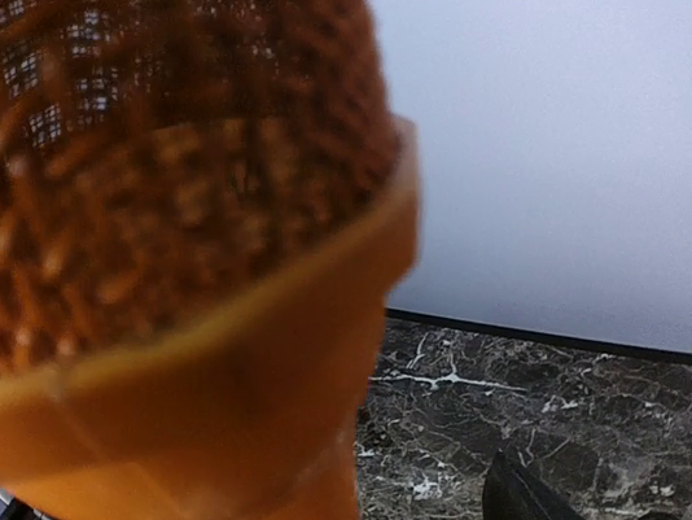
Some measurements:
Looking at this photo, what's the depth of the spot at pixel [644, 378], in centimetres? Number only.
43.5
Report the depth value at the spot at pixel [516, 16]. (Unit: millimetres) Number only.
362
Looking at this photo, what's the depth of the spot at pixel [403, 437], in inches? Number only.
20.1
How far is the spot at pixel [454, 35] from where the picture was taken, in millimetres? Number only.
413
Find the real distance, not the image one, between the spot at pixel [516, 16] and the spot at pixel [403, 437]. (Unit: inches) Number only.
19.0
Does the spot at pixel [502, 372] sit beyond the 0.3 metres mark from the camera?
yep
